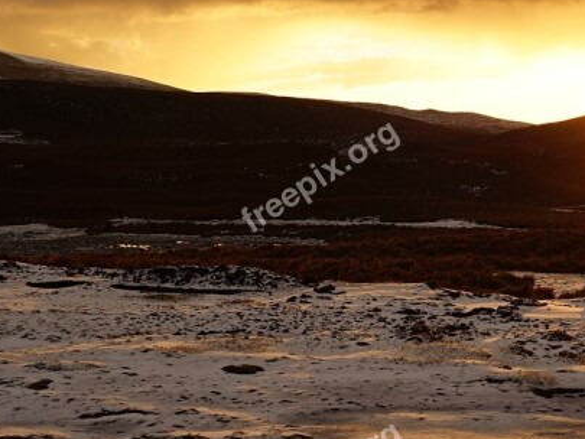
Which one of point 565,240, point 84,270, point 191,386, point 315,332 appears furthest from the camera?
point 565,240

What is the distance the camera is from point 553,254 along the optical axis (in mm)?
41339

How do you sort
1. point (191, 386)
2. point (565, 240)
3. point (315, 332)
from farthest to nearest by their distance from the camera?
point (565, 240), point (315, 332), point (191, 386)

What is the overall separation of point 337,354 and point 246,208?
2080 inches

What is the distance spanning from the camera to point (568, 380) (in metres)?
18.1

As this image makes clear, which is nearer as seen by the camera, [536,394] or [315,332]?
[536,394]

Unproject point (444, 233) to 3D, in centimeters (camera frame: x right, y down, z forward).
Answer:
(937, 85, 5286)

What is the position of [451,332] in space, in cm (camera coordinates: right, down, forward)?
(413, 295, 2224)

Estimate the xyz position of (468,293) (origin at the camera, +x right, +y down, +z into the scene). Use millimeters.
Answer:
(5616, 2374, 27206)

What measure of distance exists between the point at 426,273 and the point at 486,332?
12.4 meters

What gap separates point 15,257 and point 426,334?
74.4 feet

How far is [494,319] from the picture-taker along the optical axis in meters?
23.4

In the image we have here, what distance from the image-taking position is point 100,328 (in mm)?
23430

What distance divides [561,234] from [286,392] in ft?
104

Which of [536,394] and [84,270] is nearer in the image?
[536,394]

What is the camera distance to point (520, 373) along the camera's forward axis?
1863cm

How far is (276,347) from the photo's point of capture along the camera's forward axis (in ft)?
70.4

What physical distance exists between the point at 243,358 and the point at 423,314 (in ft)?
20.5

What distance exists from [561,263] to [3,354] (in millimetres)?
25687

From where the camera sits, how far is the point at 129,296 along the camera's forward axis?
28017mm

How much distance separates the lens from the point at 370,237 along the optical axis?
2162 inches

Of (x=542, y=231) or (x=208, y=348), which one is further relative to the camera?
(x=542, y=231)

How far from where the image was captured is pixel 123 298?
2774cm
